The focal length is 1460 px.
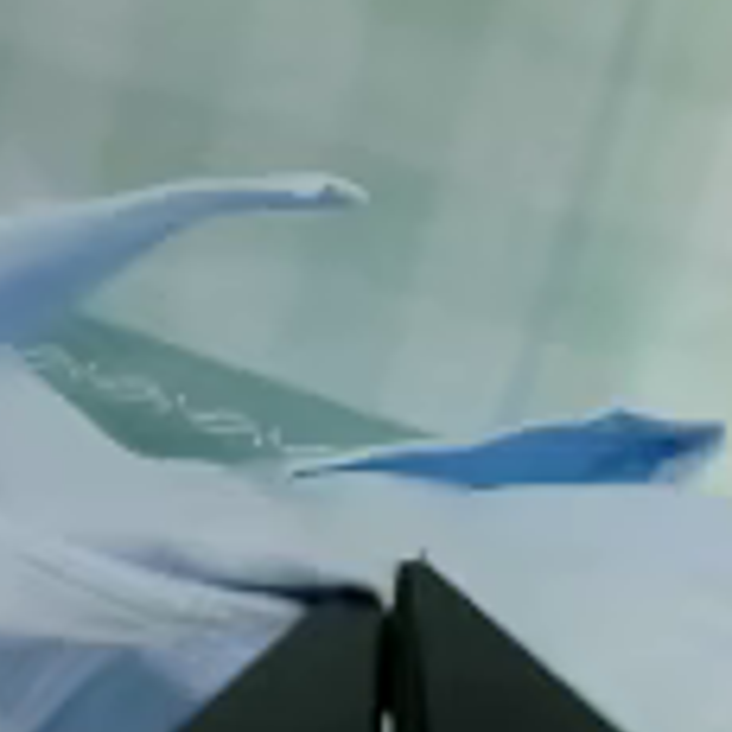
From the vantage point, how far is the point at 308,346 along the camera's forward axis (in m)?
0.478

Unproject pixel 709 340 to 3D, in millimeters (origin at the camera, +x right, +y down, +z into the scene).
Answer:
(104, -8, 439)

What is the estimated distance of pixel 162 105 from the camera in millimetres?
487

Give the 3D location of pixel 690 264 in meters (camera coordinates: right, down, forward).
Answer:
(0.098, -0.031, 0.440)

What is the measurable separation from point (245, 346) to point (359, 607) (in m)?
0.313

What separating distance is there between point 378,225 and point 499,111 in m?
0.053

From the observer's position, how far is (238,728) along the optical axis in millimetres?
142

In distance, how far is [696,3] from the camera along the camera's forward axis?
0.434 m

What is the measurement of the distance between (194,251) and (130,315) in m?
0.032

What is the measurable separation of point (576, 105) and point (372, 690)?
317mm

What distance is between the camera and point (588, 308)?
0.449 m

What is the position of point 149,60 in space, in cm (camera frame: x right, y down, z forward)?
(-7.3, -10.3, 48.8)

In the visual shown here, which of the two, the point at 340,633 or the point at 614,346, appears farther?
the point at 614,346

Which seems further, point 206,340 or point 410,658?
point 206,340

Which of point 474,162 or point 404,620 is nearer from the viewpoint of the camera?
point 404,620

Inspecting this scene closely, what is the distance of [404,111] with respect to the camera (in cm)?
46.4

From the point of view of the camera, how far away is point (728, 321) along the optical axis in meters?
0.437

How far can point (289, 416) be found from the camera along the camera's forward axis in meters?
0.482

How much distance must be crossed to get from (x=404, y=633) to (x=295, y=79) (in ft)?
1.070

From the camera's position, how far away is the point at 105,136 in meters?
0.494

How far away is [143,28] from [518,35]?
12.9cm
